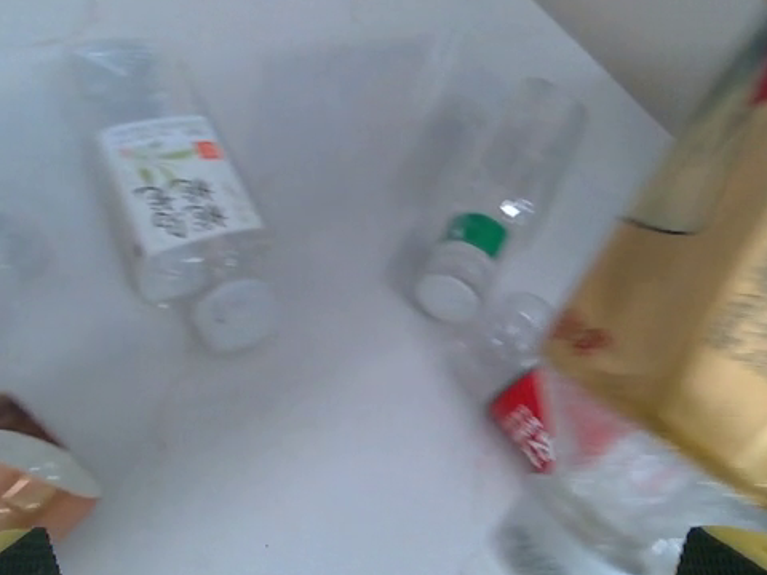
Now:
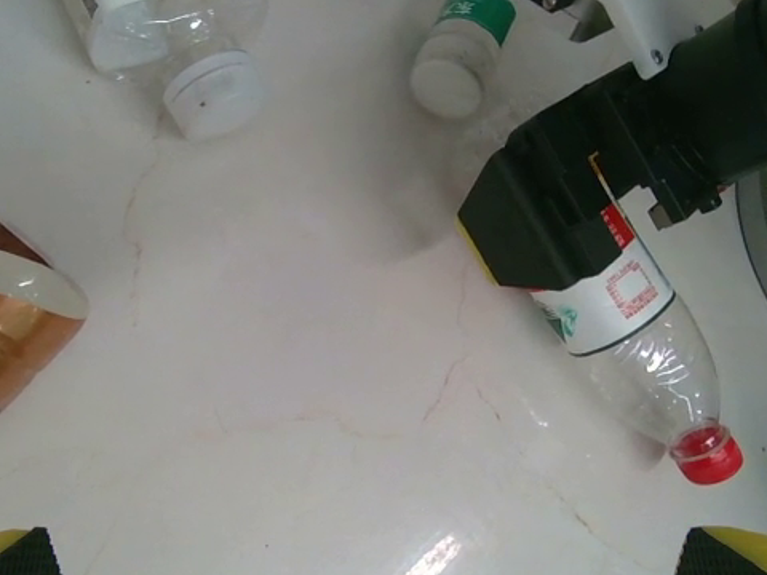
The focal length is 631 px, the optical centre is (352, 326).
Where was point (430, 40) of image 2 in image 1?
[428, 261]
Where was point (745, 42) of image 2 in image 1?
moved
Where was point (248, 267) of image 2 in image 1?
[261, 460]
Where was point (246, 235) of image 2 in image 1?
[262, 432]
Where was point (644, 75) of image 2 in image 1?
moved
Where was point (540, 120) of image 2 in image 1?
moved
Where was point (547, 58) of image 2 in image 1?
[552, 269]
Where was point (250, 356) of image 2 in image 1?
[257, 545]
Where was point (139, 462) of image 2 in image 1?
out of view
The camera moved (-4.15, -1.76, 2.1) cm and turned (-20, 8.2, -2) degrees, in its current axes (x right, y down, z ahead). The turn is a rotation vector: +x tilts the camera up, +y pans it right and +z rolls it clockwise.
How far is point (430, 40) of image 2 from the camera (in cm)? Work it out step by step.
Same point in image 1: (428, 261)
Lens distortion: small
Without the rotation = (428, 261) rotated by (20, -8.2, 2) degrees = (346, 22)
Shift in x = 346 − 430 = -84 px
Pixels from centre = 346 − 352 = -6 px
Depth = (focal length × move right − pixels from centre × move ahead) / shift = (631 × (-4.15) − (-6) × 2.1) / (-84) = (-2618.65 − (-12.6)) / (-84) = -2606.05 / (-84) = 31.0 cm
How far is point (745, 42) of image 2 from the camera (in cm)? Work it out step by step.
Same point in image 1: it moved, so can't triangulate
Depth by eye ≈ 20.6 cm
